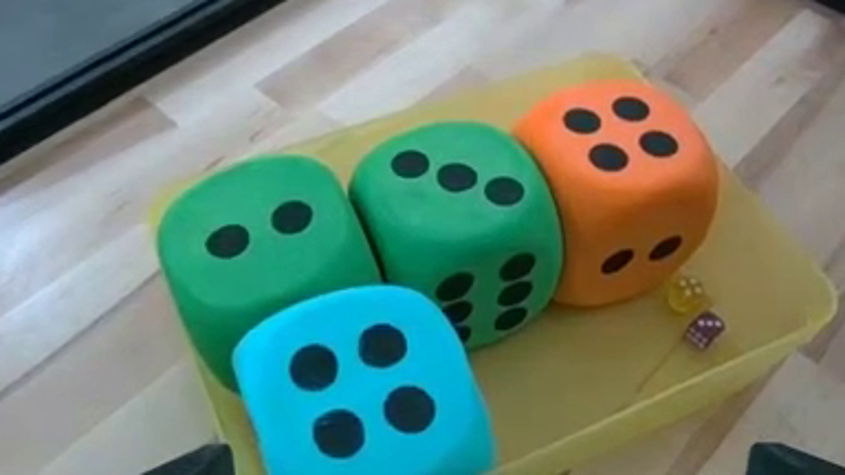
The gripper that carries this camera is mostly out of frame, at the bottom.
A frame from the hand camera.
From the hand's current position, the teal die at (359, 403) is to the left.
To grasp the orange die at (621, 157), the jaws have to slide right.
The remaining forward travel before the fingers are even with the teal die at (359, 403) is 12 centimeters.
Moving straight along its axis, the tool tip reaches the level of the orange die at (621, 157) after 22 centimeters.
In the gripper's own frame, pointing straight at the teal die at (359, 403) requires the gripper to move down.
